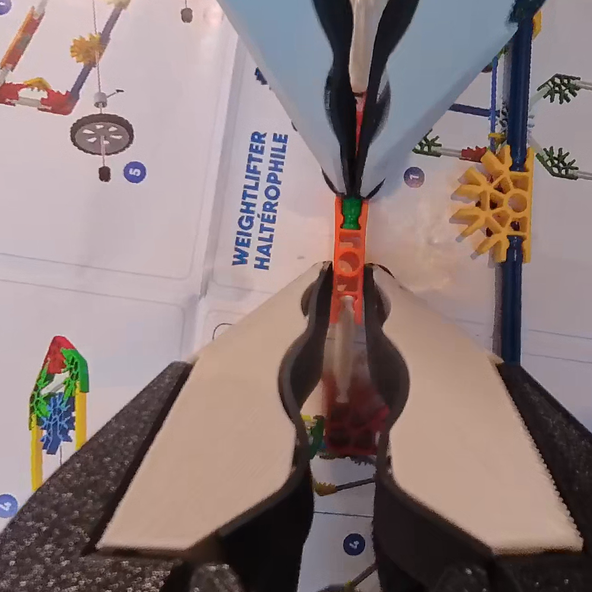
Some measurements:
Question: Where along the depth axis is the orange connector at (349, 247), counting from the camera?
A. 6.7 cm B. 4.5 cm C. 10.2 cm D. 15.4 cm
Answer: D. 15.4 cm

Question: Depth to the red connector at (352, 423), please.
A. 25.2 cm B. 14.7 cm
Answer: B. 14.7 cm

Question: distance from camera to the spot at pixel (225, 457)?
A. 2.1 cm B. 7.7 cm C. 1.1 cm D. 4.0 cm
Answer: B. 7.7 cm

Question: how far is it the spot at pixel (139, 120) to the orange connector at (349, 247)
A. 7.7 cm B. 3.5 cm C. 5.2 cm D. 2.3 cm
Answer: A. 7.7 cm

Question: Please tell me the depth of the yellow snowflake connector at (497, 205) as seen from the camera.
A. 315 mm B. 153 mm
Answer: B. 153 mm

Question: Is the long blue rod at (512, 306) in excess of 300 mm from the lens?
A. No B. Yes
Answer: A. No

